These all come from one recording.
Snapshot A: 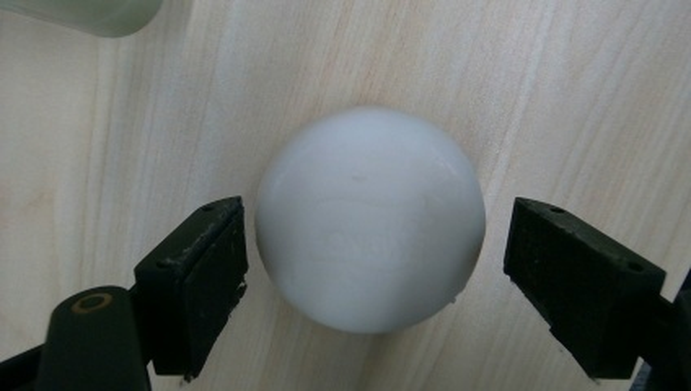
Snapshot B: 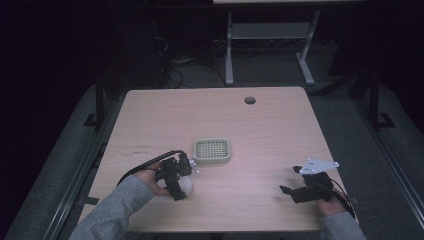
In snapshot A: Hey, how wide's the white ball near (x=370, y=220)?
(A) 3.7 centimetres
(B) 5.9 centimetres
B
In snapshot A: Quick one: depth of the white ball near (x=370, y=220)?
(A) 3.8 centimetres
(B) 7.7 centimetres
B
